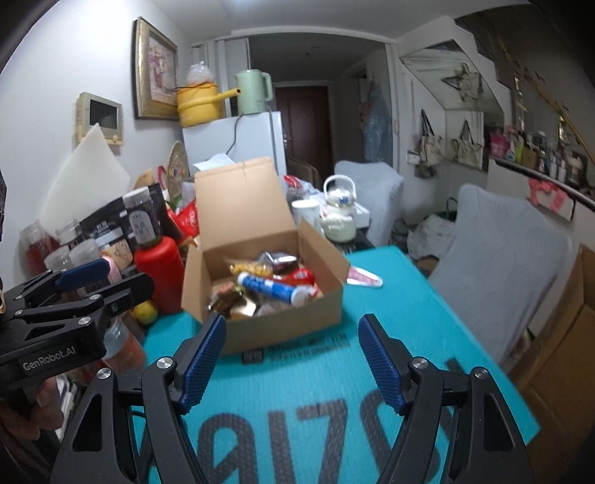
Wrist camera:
What depth does the camera see the spot at pixel x=215, y=261 at? Reply in plain English.
Answer: Around 52.0 cm.
Which is the more faraway one, the spot at pixel x=366, y=210 or the spot at pixel x=107, y=177? Reply in plain English.
Answer: the spot at pixel x=366, y=210
What's the depth of the spot at pixel x=211, y=198 in this frame? Reply in plain English.
Answer: 55.4 cm from the camera.
Is the distance from the camera to the spot at pixel x=451, y=224 greater than the distance to the spot at pixel x=287, y=314? (yes/no)
Answer: Yes.
Say how far the spot at pixel x=107, y=177 is from the spot at pixel x=330, y=350. Reply in plain English.
Answer: Approximately 70.7 cm.
